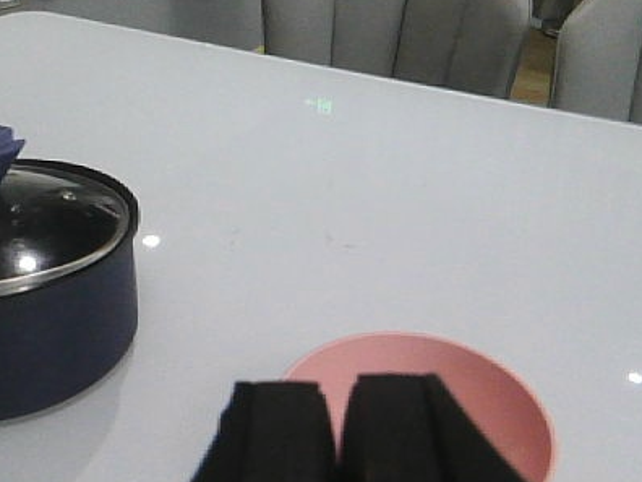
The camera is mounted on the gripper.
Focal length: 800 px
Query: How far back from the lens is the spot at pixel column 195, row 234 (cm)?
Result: It's 63.5 cm away.
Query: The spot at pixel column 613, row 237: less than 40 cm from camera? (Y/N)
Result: N
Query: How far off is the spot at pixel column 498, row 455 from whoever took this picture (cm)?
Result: The depth is 9.2 cm.
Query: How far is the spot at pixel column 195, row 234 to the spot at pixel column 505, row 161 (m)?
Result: That's roughly 0.321 m.
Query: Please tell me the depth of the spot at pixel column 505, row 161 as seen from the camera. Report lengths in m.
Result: The spot at pixel column 505, row 161 sits about 0.776 m away.
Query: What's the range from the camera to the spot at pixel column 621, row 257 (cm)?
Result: 63.2 cm or so.
